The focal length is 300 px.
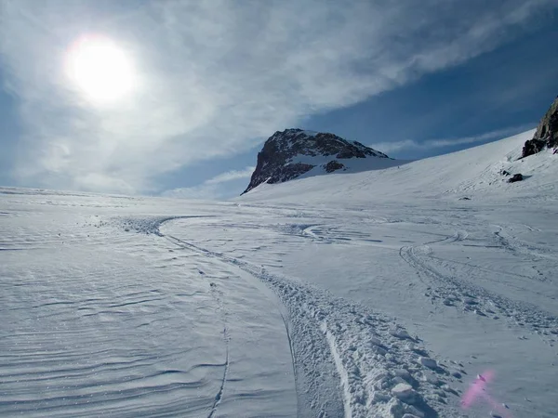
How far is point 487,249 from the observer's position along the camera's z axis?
9.17 metres

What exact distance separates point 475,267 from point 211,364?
266 inches

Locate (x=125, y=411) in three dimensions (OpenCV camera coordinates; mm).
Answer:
(-1356, 1791, 2660)

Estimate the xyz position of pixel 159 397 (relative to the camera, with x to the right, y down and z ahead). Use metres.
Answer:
(-1.14, 1.80, 2.88)

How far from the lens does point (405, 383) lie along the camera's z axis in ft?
10.4

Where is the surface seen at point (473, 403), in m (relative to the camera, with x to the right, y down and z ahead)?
(1.87, 1.87, 2.90)

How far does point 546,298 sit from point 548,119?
36096mm

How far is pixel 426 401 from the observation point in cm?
295

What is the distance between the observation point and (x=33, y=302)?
14.6ft

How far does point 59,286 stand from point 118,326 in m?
1.90

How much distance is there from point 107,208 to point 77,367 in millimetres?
16467

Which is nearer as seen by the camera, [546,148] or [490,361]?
[490,361]

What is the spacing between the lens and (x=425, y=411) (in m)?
2.83

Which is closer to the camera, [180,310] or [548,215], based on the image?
[180,310]

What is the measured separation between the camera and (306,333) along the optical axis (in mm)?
4207

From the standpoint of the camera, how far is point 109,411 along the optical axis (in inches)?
104

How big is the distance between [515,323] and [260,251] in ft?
19.4

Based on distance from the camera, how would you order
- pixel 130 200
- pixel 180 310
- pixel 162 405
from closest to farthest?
pixel 162 405
pixel 180 310
pixel 130 200

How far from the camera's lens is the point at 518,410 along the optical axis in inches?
111

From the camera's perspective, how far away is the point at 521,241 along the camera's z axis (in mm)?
10211

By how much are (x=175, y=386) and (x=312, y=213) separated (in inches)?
651

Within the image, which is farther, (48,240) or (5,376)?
(48,240)

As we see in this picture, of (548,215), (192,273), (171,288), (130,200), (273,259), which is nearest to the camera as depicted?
(171,288)
